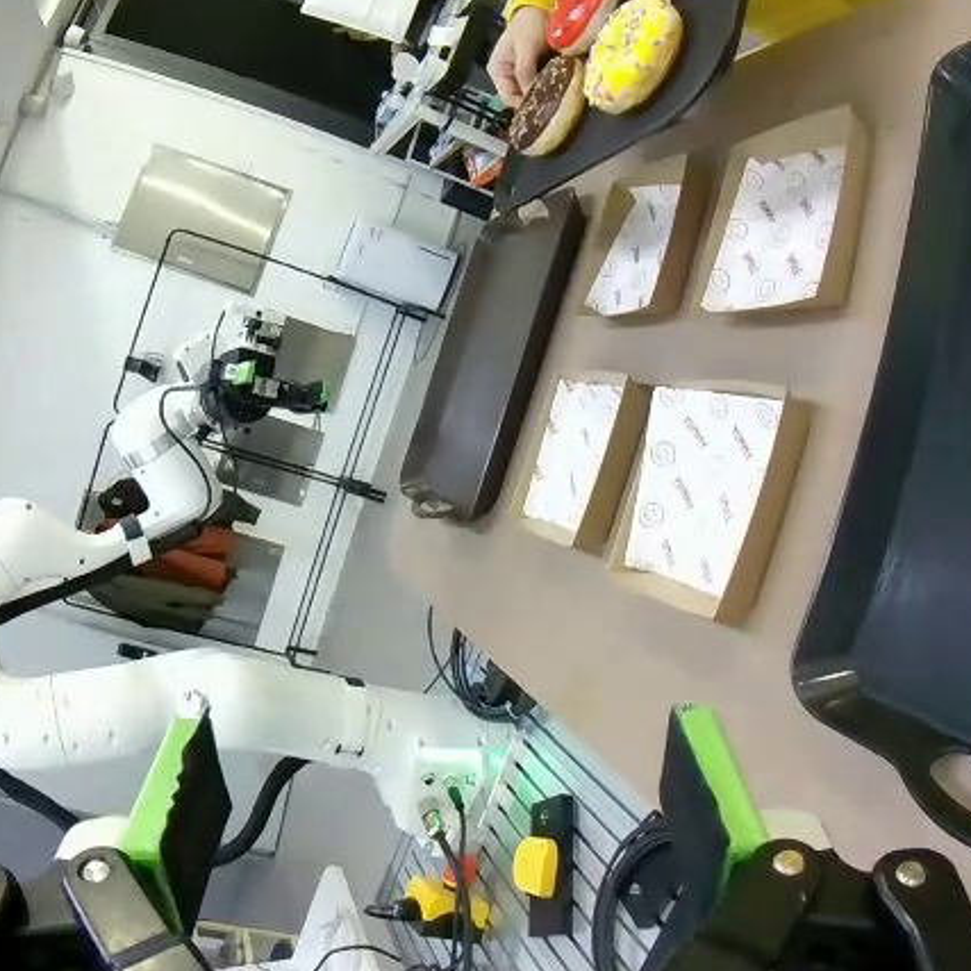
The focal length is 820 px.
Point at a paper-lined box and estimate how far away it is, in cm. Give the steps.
Pixel: (590, 430)
Edges: (553, 539), (608, 373)
Size in the image = sqrt((608 - 553)**2 + (539 - 373)**2) = 175 px
True size ~ 14.7 cm
Depth = focal length * true size / size in the image = 820 * 14.7 / 175 = 68.9 cm
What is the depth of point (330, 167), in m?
4.111
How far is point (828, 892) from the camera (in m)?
0.088
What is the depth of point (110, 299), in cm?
383.5
